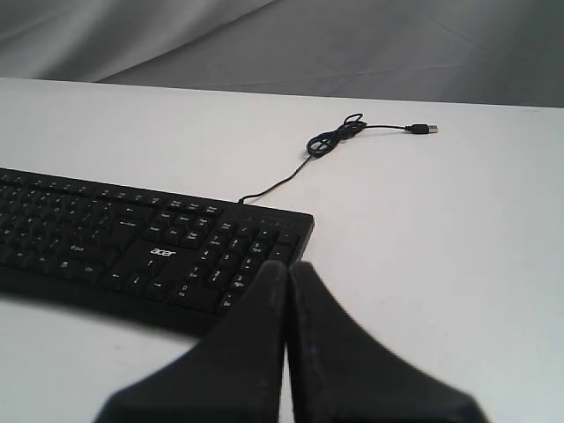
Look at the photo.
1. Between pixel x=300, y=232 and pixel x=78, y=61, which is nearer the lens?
pixel x=300, y=232
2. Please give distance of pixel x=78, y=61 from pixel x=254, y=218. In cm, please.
98.7 cm
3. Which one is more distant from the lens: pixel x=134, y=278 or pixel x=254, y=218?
pixel x=254, y=218
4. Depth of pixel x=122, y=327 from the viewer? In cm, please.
33.7 cm
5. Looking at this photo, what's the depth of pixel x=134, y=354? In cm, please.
31.7 cm
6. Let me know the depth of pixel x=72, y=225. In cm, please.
40.9 cm
